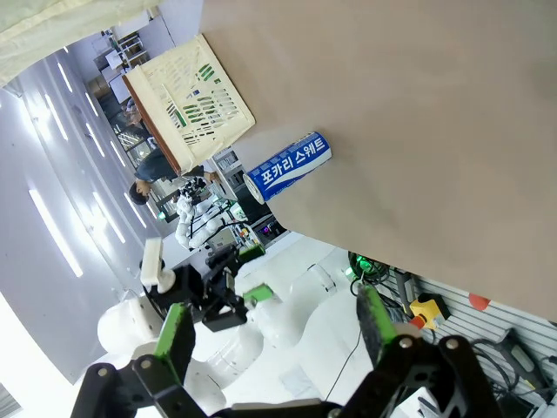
* **the point at (265, 213) camera range:** 335.2 cm
* **farther item, the point at (452, 272) vs the point at (30, 313):** the point at (30, 313)
* **closest to lens, the point at (443, 201) or the point at (92, 245):** the point at (443, 201)
